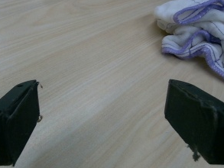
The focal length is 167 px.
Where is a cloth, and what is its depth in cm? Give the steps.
Location: (206, 31)
Edges: (197, 56), (223, 0)
Size in the image = √((223 − 197)² + (56 − 0)²) = 62 px
Actual size ≈ 6.8 cm
Depth = focal length × actual size ÷ size in the image = 167 × 6.8 ÷ 62 = 18.3 cm
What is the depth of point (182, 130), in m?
0.08
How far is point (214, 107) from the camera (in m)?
0.07
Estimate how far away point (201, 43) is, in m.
0.20
